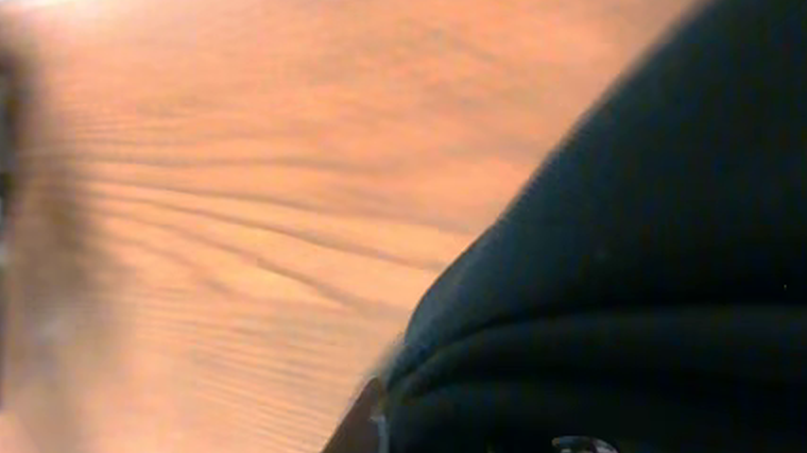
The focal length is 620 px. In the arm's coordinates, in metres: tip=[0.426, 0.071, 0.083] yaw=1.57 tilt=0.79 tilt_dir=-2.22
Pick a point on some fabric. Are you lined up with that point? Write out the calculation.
Fabric: at (713, 270)
Where the gripper would land if it went straight down: (647, 333)
Gap right in the image ≈ 0.019 m
Gap up in the image ≈ 0.019 m
Image right, in the arm's axes = (cos(yaw), sin(yaw)) = (cos(1.57), sin(1.57)) = (0.001, 1.000)
Image up, in the arm's axes = (-sin(yaw), cos(yaw)) = (-1.000, 0.001)
Move = gap right * image right + gap up * image up = 0.019 * (0.001, 1.000) + 0.019 * (-1.000, 0.001) = (-0.019, 0.019) m
Goal = tip + move = (0.426, 0.071) + (-0.019, 0.019) = (0.407, 0.090) m
Length of the move = sqrt((-0.019)^2 + 0.019^2) = 0.027 m
Lined up (within 0.02 m)? 0.027 >= 0.02, so no
